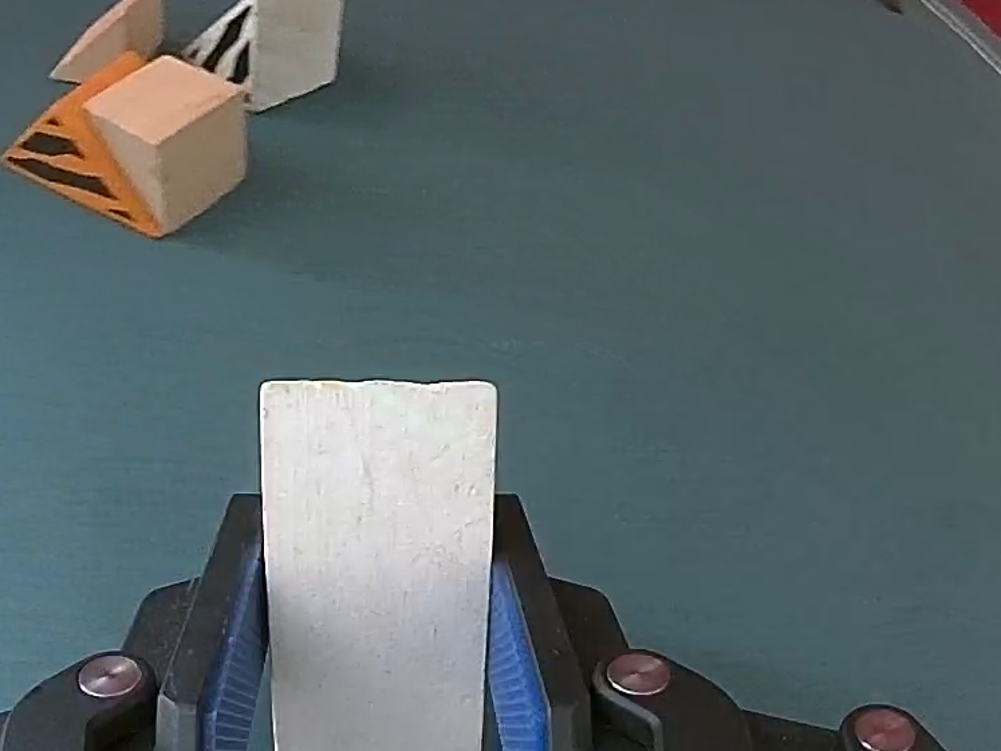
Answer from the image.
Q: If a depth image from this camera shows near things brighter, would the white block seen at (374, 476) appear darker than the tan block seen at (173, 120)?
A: No.
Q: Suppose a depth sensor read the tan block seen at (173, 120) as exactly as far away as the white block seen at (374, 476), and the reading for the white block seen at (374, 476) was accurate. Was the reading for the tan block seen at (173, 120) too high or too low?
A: Too low.
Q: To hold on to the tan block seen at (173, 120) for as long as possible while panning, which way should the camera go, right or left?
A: Left.
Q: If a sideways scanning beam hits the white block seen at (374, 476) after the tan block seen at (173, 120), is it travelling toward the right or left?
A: Right.
